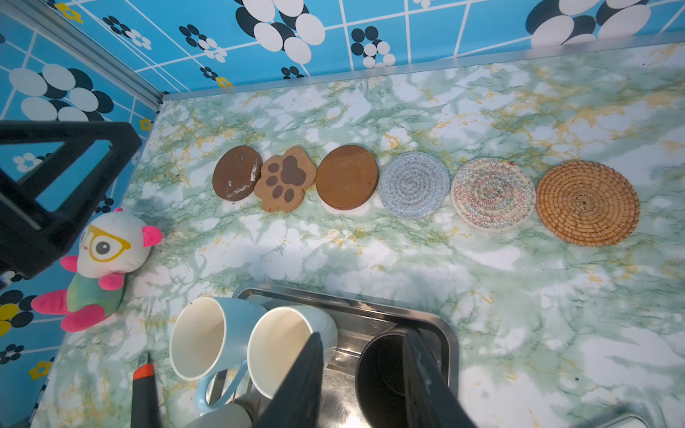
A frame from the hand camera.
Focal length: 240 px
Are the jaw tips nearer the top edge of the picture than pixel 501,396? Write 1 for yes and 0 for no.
1
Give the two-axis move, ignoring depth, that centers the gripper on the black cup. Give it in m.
0.028 to the right; 0.217 down
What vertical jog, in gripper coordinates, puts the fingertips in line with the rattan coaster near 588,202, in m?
0.042 down
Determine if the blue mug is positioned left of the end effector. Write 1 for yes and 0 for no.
1
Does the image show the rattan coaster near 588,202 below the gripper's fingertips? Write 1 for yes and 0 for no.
0
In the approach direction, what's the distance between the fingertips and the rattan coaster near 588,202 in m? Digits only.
0.217
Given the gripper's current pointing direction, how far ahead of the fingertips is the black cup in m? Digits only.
0.113
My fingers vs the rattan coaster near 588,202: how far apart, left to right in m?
0.295 to the right
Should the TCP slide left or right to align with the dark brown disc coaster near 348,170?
left
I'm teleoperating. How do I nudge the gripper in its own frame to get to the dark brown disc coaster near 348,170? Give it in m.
0.015 to the left; 0.039 down; 0.331 forward
